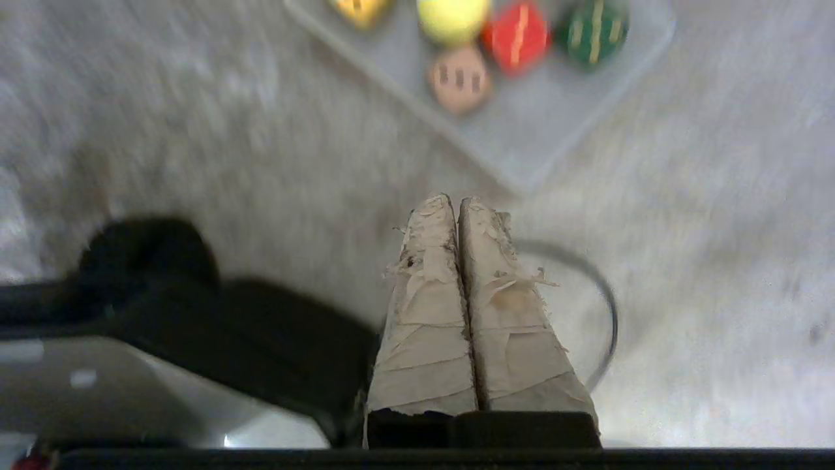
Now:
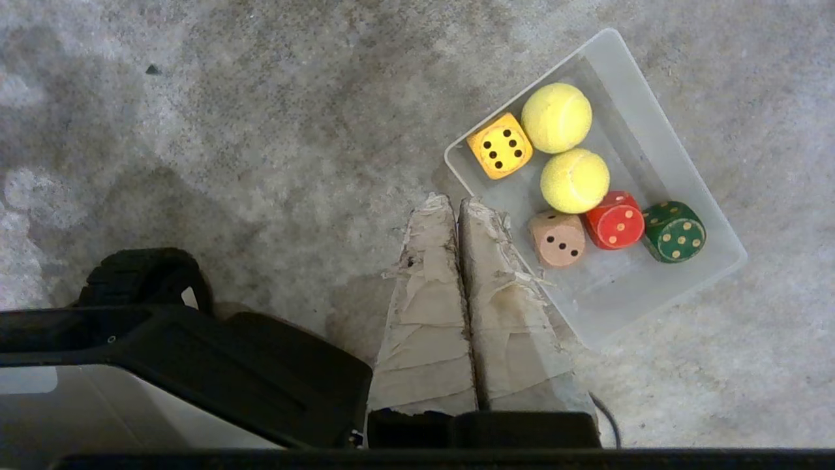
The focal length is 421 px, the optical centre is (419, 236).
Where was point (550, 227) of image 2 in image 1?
[440, 62]
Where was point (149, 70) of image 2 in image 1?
out of view
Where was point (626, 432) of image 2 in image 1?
[616, 286]
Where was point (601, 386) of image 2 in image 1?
[571, 245]
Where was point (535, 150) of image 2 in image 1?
out of view
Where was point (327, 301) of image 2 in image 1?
[259, 222]
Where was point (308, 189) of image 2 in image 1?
[195, 104]
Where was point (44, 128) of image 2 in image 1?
out of view
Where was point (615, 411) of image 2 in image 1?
[595, 269]
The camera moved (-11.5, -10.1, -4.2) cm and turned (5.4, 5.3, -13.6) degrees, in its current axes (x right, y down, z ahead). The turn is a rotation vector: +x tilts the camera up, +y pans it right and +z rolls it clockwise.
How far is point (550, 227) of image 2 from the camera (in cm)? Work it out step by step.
Match in image 1: (440, 62)
Lens distortion: small
With the camera's turn undone = (440, 62) rotated by (-5.4, -5.3, 13.6) degrees = (436, 112)
Parallax in y = 112 - 227 = -115 px
Pixels from centre = 112 - 236 = -124 px
Depth = (focal length * move down - pixels from centre * move ahead) / parallax = (421 * (-10.1) - (-124) * (-4.2)) / (-115) = (-4252.1 - 520.8) / (-115) = -4772.9 / (-115) = 41.5 cm
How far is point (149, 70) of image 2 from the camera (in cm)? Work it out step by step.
Match in image 1: out of view, so can't triangulate
Estimated depth ≈ 44.0 cm
